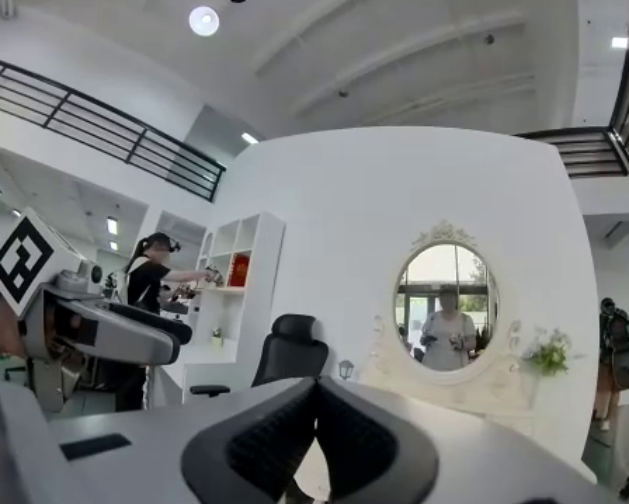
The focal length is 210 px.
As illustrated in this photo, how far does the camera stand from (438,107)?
12.699 feet

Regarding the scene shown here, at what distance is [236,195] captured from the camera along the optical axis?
9.124 ft

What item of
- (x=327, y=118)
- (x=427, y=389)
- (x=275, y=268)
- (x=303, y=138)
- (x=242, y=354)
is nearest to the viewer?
(x=427, y=389)

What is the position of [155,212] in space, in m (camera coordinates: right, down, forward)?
(-2.324, -0.615, 2.717)

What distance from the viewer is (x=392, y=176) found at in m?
1.25

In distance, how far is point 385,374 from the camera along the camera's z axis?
2.735 ft

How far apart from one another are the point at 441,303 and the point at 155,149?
431.2cm

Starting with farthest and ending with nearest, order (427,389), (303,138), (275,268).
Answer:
(303,138) > (275,268) > (427,389)

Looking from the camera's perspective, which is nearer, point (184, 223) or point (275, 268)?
point (275, 268)

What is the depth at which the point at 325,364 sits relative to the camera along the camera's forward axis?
1.11 m

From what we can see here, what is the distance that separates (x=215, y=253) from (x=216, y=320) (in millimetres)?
624

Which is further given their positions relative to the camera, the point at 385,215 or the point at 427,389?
the point at 385,215

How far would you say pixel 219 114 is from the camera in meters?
4.28

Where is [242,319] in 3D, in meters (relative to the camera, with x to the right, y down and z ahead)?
(-0.498, 0.454, 1.365)

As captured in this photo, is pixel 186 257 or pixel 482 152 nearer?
pixel 482 152

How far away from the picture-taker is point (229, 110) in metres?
4.30

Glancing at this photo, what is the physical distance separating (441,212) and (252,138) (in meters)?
5.24

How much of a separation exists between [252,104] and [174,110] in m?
1.71

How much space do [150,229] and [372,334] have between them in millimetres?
3196

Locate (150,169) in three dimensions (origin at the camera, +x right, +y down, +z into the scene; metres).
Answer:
(-2.613, -1.375, 2.877)

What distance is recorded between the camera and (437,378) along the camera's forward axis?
0.70 metres

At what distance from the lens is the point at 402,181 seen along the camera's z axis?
118.8 cm

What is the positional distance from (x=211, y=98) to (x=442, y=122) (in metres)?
5.08
